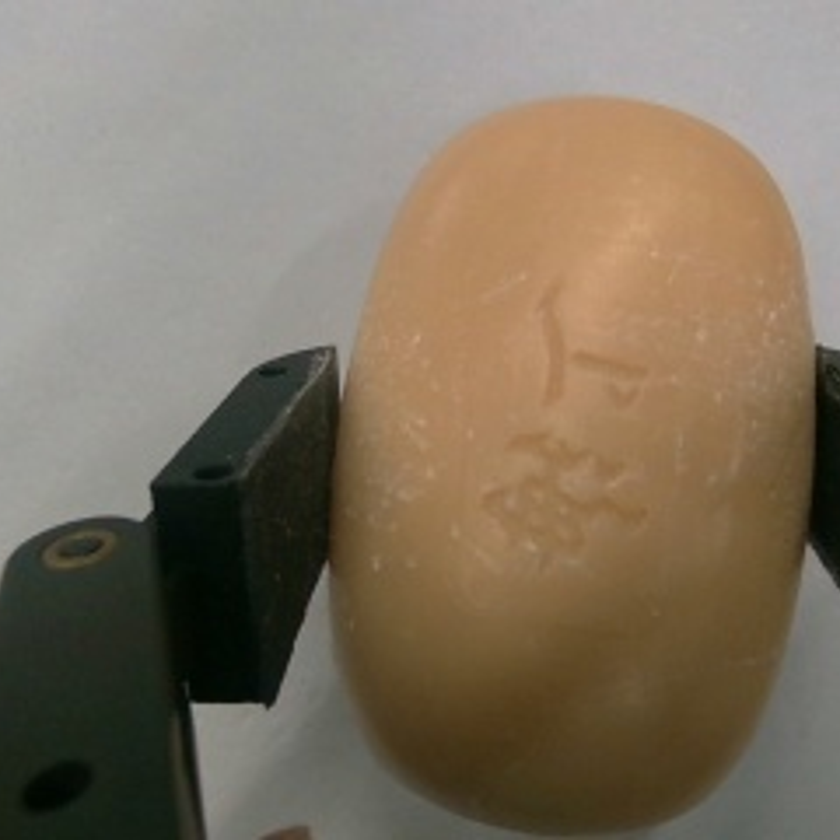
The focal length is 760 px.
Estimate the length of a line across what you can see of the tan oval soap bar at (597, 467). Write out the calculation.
Actual size ≈ 5.8 cm
Opposite edges: (341, 449), (809, 482)
Apparent size = √((809 − 341)² + (482 − 449)²) = 469 px
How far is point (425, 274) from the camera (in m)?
0.094
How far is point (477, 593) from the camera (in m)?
0.083
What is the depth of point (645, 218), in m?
0.090
